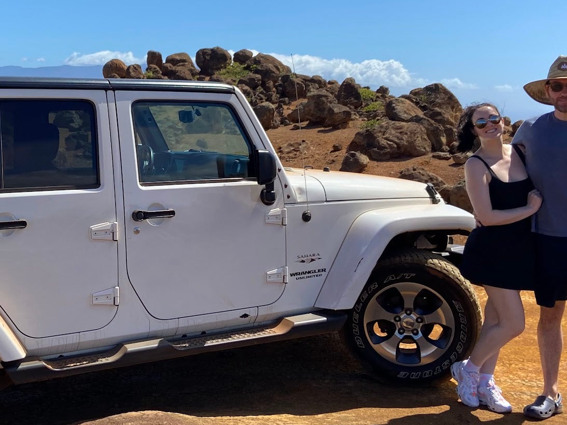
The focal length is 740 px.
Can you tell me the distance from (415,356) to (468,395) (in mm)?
475

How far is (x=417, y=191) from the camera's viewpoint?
17.5 feet

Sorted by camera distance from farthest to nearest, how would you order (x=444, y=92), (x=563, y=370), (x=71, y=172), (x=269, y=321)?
(x=444, y=92), (x=563, y=370), (x=269, y=321), (x=71, y=172)

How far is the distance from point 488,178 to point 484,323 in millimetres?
997

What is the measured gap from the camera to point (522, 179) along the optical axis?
4.61m

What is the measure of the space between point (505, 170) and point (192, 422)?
7.71 ft

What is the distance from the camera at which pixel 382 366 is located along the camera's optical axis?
16.7 feet

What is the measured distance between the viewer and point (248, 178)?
14.6 feet

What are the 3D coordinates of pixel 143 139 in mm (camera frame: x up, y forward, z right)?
(418, 4176, -802)

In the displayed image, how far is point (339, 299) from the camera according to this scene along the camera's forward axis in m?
4.81

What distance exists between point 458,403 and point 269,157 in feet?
6.71

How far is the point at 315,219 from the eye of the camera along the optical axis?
4.75 metres

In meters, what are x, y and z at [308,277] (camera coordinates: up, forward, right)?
(-0.41, 4.76, 0.15)

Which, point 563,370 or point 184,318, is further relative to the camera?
point 563,370

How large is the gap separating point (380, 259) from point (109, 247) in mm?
1935

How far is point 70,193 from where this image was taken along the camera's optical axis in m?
3.84

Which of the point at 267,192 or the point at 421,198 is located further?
the point at 421,198

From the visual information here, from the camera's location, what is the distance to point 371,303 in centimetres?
508

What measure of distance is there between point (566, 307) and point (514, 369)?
2.21m

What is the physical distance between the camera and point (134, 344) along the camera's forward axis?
4.09 m

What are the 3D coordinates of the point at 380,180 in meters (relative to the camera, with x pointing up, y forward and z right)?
(0.23, 5.37, 0.67)

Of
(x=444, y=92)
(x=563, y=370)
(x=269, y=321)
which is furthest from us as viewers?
(x=444, y=92)

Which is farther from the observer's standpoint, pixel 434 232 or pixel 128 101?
pixel 434 232
